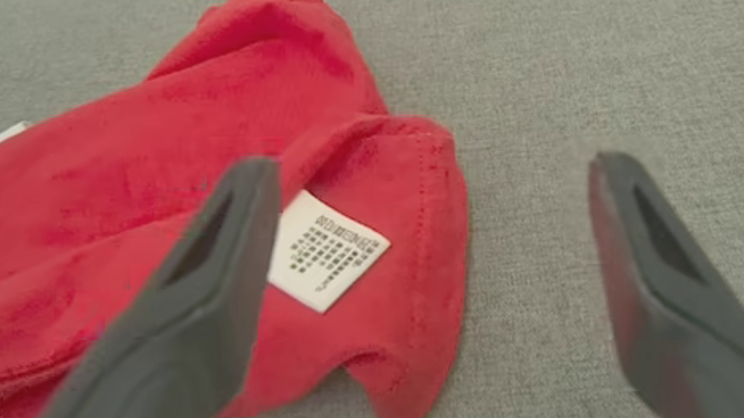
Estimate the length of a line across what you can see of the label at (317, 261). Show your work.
True span ≈ 2.6 cm
Edges: (295, 299), (344, 216)
Span in the image = √((344 - 295)² + (299 - 216)²) = 96 px
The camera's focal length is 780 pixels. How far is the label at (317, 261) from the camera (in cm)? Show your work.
Depth = focal length × true span / span in the image = 780 × 2.6 / 96 = 21.1 cm
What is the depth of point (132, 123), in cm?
25.6
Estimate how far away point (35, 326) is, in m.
0.187
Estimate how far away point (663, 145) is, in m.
0.255
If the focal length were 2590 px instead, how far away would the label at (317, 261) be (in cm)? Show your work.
Depth = focal length × true span / span in the image = 2590 × 2.6 / 96 = 70.1 cm
